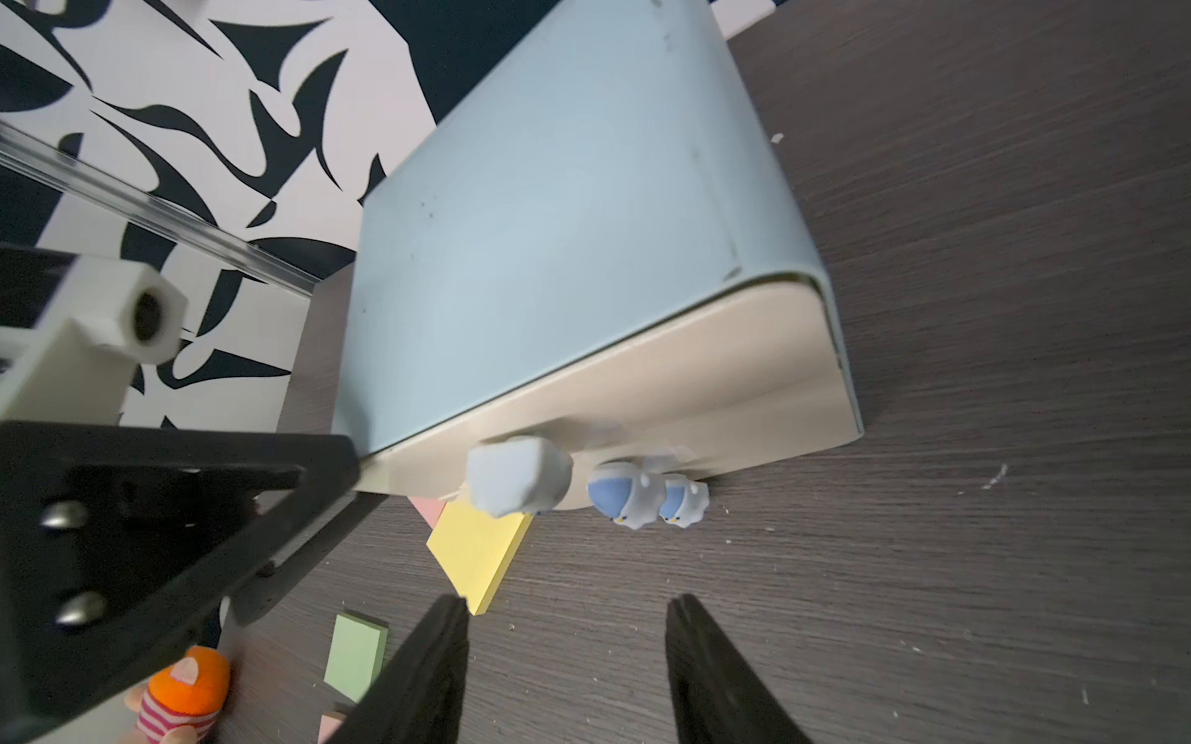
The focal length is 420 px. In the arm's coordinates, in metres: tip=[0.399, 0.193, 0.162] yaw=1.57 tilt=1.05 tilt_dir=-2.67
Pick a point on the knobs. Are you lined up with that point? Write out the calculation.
Knobs: pixel (518, 482)
Spot straight below the gripper: (765, 594)
Offset right in the image ≈ -0.020 m
Offset up in the image ≈ 0.029 m
Image right, in the arm's axes = (cos(yaw), sin(yaw)) = (cos(1.57), sin(1.57)) = (0.001, 1.000)
Image up, in the arm's axes = (-sin(yaw), cos(yaw)) = (-1.000, 0.001)
Move = offset right × image right + offset up × image up = -0.020 × (0.001, 1.000) + 0.029 × (-1.000, 0.001) = (-0.029, -0.020) m
Target = tip + move = (0.399, 0.193) + (-0.029, -0.020) = (0.370, 0.173) m
Length of the move = √((-0.029)² + (-0.020)²) = 0.035 m
Lined up (within 0.02 m)? 0.035 ≥ 0.02, so no
